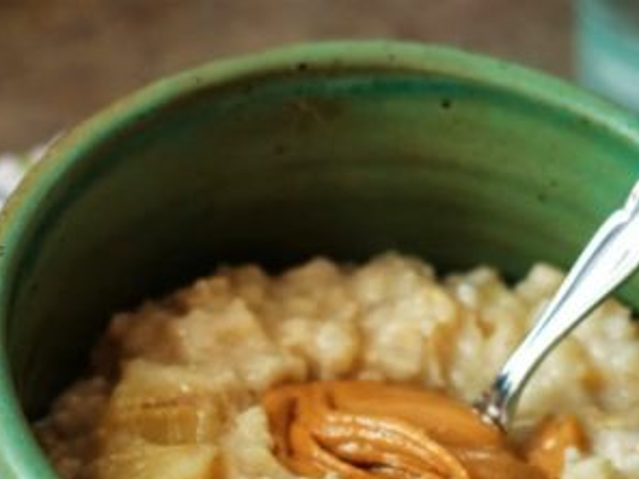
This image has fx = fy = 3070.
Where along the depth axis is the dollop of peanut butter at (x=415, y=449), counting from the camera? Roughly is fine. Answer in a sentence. Measured from the camera, the dollop of peanut butter at (x=415, y=449) is 0.47 m away.
